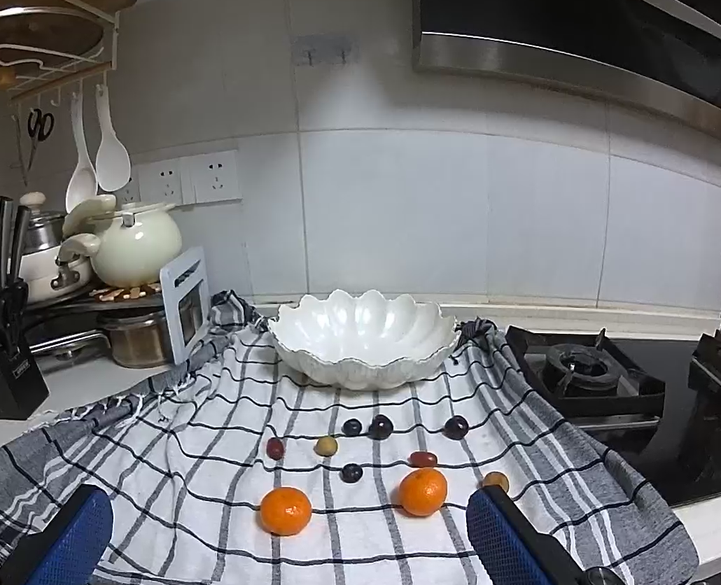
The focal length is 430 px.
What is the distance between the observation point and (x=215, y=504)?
360mm

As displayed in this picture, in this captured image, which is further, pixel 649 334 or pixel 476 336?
pixel 649 334

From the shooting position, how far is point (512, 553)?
81mm

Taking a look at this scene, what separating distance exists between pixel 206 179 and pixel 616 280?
2.710ft

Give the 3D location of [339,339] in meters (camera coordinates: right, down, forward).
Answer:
(-0.034, 0.078, 0.713)

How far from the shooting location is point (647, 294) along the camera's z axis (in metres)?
0.805

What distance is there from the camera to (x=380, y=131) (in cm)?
70.8

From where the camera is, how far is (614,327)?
2.625ft

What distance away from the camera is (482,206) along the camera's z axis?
751 mm

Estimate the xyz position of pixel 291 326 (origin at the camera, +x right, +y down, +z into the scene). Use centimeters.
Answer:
(-10.9, 5.4, 67.5)

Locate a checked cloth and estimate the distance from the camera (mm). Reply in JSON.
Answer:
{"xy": [225, 548], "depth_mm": 308}

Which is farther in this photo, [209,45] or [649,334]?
[649,334]

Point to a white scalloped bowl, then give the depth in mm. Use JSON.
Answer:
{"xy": [365, 341], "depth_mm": 715}

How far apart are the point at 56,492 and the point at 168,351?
32.4 cm

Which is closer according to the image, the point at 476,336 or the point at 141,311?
the point at 141,311

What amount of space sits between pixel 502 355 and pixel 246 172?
51.7 cm

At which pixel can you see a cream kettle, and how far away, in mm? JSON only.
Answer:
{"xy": [137, 247], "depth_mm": 596}

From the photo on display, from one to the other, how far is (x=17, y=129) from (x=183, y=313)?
0.498 metres

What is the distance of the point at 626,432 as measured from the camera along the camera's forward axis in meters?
0.469

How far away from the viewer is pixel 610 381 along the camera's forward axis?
51.1 centimetres
